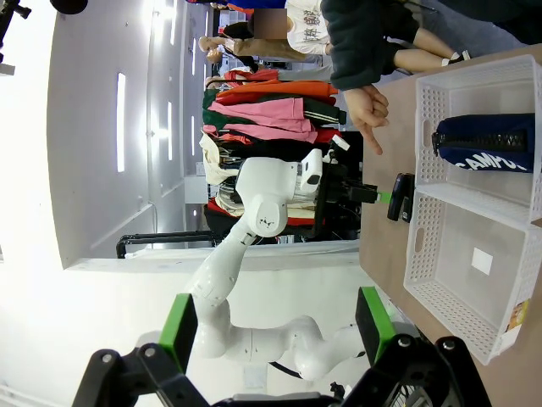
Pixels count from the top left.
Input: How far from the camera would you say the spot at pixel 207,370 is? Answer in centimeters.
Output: 175.4 cm
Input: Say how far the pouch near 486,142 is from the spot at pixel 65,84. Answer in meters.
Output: 2.488 m
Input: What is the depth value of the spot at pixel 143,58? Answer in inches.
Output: 134.2 in
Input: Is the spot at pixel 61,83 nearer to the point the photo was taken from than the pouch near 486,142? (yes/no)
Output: no
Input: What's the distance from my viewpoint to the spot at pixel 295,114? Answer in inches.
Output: 67.1 in
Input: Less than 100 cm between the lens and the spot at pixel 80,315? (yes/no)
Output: no
